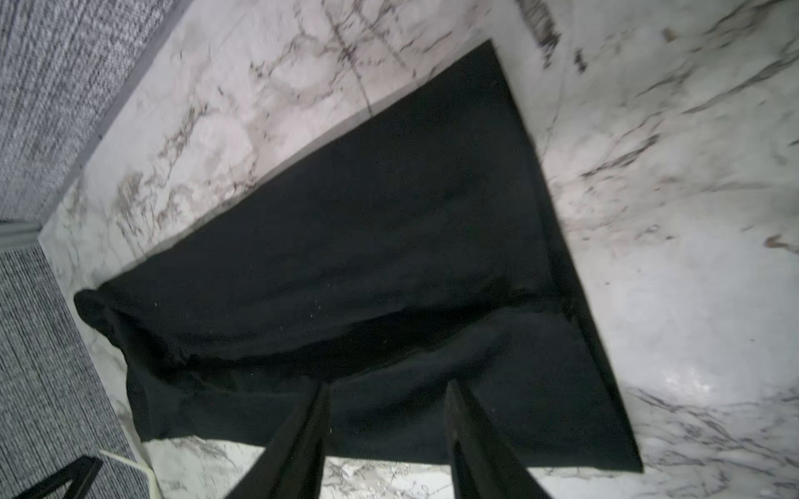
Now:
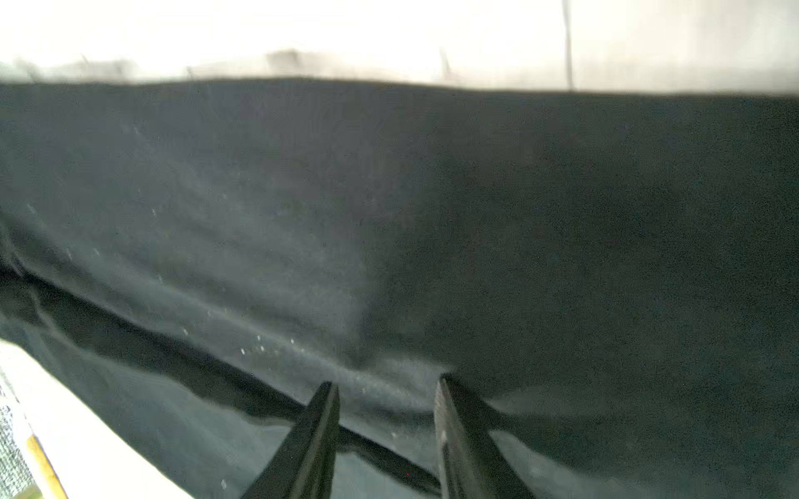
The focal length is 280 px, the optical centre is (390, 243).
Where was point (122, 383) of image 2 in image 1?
[267, 414]
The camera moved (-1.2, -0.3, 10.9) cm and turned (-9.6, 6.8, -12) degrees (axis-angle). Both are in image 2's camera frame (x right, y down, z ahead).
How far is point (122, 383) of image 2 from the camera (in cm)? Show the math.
Match in image 1: (267, 414)
Lens distortion: small, but non-square pixels can throw off triangulation
Depth by eye ≈ 18.3 cm
